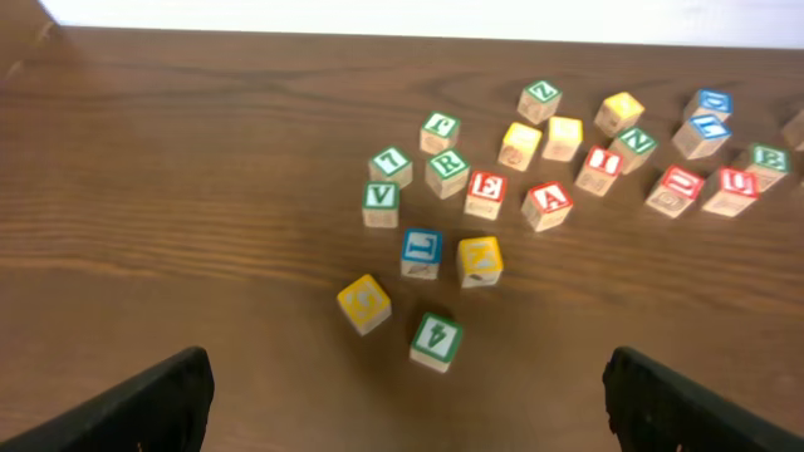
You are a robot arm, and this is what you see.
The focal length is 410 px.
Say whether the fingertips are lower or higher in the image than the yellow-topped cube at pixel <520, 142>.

In the image, the fingertips appear lower than the yellow-topped cube at pixel <520, 142>.

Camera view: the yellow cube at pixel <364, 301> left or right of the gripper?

Easy: left.

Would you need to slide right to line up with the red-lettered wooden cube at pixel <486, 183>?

Yes

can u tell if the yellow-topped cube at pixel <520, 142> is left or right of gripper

right

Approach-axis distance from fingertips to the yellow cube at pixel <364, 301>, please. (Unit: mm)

181 millimeters along the approach axis.

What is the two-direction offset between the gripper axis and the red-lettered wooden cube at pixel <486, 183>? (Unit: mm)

Go 73 millimeters to the right and 54 millimeters down.

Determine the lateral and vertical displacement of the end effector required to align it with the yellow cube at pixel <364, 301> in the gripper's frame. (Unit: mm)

The sideways and vertical offset from the gripper's axis to the yellow cube at pixel <364, 301> is 30 millimeters to the left and 115 millimeters down.

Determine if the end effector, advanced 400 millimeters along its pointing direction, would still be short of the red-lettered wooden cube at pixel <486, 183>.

No

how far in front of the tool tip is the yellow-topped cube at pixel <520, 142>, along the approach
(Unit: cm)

It's 31.3 centimeters.

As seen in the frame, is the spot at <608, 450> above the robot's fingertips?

No.

